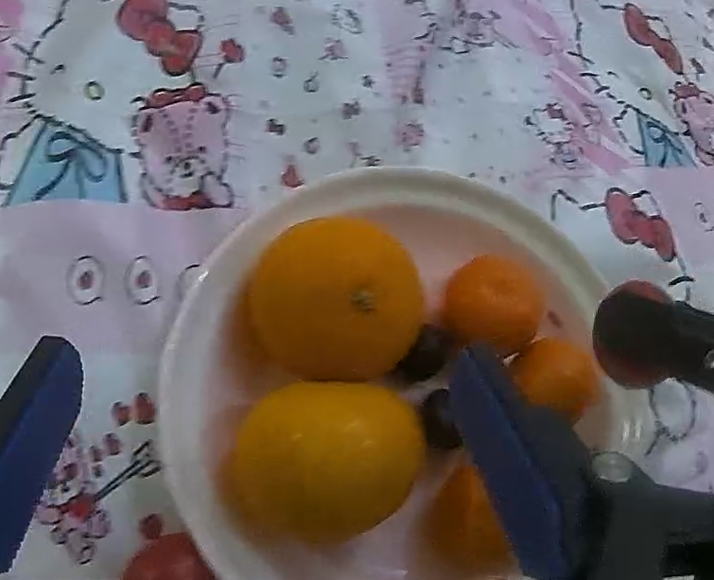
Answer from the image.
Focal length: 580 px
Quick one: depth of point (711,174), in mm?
312
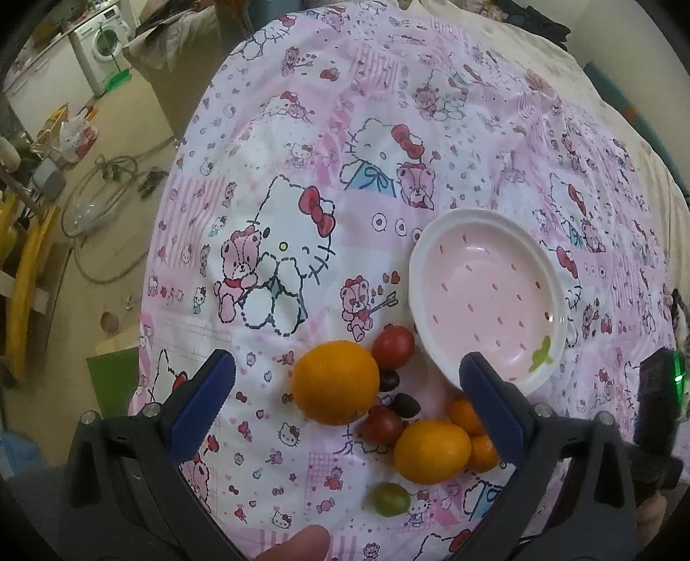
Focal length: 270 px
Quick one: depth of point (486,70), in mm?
414
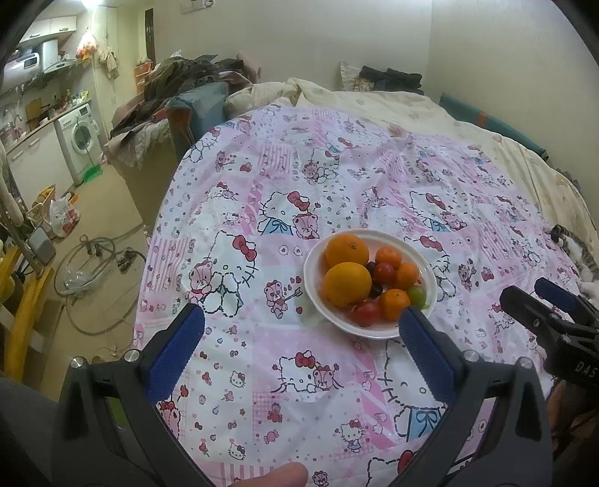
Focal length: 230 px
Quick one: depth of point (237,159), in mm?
504
